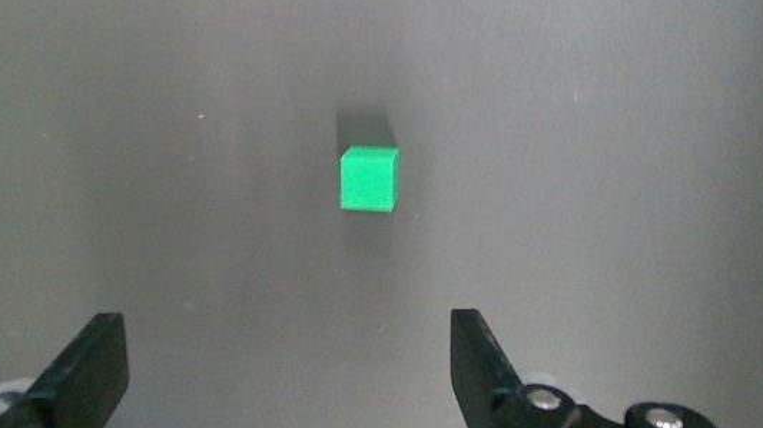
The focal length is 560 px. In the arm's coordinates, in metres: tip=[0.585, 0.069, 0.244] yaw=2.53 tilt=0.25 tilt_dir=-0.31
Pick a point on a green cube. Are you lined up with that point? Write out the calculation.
Green cube: pixel (370, 168)
Where the gripper would land: (386, 178)
Offset right in the picture ≈ -0.011 m
Offset up in the picture ≈ 0.007 m
Picture right, in the arm's axes = (cos(yaw), sin(yaw)) = (cos(2.53), sin(2.53)) = (-0.819, 0.574)
Picture up, in the arm's axes = (-sin(yaw), cos(yaw)) = (-0.574, -0.819)
Move = offset right × picture right + offset up × picture up = -0.011 × (-0.819, 0.574) + 0.007 × (-0.574, -0.819) = (0.005, -0.012) m
Target = tip + move = (0.585, 0.069) + (0.005, -0.012) = (0.590, 0.057) m
Distance to move = √(0.005² + (-0.012)²) = 0.013 m
Lined up (within 0.02 m)? 0.013 < 0.02, so yes
